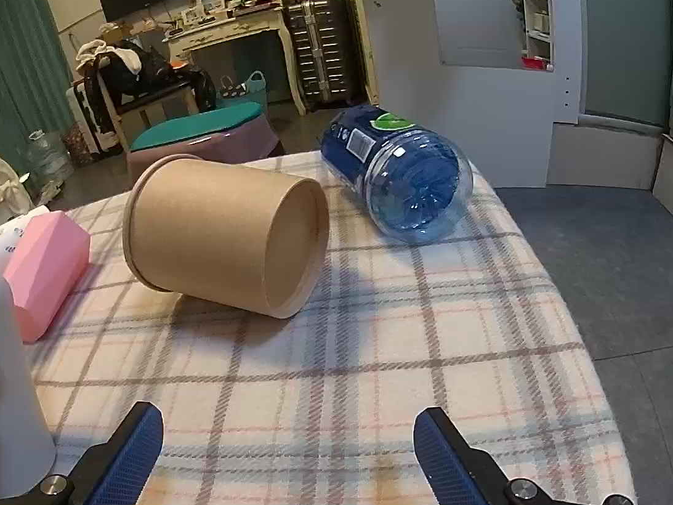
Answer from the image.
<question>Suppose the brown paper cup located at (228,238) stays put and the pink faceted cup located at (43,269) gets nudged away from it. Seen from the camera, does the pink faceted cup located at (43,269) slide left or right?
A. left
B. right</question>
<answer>A.</answer>
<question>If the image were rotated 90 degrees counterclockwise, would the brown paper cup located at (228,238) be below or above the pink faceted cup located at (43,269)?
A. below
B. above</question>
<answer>B.</answer>
